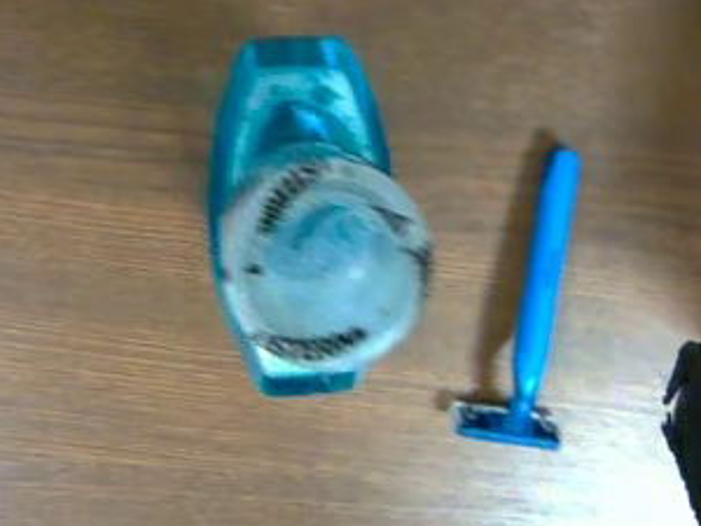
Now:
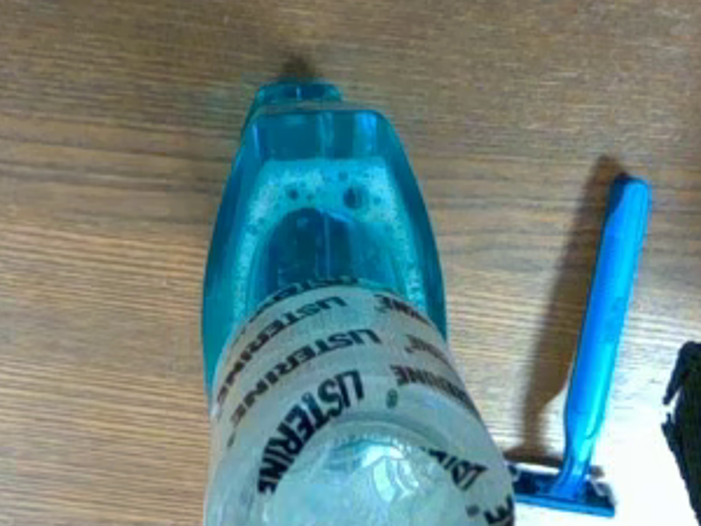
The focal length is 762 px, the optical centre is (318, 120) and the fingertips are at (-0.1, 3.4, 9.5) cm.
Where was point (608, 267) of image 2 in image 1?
[546, 227]
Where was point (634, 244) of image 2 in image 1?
[568, 206]
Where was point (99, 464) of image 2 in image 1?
[99, 411]
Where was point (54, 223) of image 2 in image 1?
[63, 192]
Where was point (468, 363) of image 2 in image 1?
[431, 317]
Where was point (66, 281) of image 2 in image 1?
[72, 244]
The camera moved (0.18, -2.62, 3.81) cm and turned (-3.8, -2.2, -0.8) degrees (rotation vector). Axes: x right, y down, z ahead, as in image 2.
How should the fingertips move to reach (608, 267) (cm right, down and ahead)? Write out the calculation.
Match in image 1: (546, 227)
Lens distortion: small
Without the rotation = (546, 227) rotated by (3.8, 2.2, 0.8) degrees = (575, 180)
Shift in y = 180 - 267 = -87 px
Pixels from centre = 180 - 120 = 60 px
Depth = (focal length × move down - pixels from centre × move ahead) / shift = (762 × (-2.62) - 60 × 3.81) / (-87) = (-1996.44 - 228.6) / (-87) = -2225.04 / (-87) = 25.6 cm
Right of the camera = (x - centre x) × depth / focal length = (608 - 318) × 25.6 / 762 = 9.7 cm
Down from the camera = (y - centre y) × depth / focal length = (267 - 120) × 25.6 / 762 = 4.9 cm
Offset = (right, down, depth) - fingertips = (9.7, 4.9, 25.6) - (-0.1, 3.4, 9.5) = (9.8, 1.5, 16.1) cm
Is that point where the fingertips would close? no
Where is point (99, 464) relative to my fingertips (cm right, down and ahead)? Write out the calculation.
Match in image 1: (99, 411)
Lens distortion: small
Without the rotation = (99, 411) rotated by (3.8, 2.2, 0.8) degrees = (131, 349)
Shift in y = 349 - 464 = -115 px
Pixels from centre = 349 - 120 = 229 px
Depth = (focal length × move down - pixels from centre × move ahead) / shift = (762 × (-2.62) - 229 × 3.81) / (-115) = (-1996.44 - 872.49) / (-115) = -2868.93 / (-115) = 24.9 cm
Right of the camera ≈ -7.3 cm
Down from the camera ≈ 11.4 cm
Offset = (right, down, depth) - fingertips = (-7.3, 11.4, 24.9) - (-0.1, 3.4, 9.5) = (-7.2, 8.0, 15.4) cm
Is that point where the fingertips would close? no
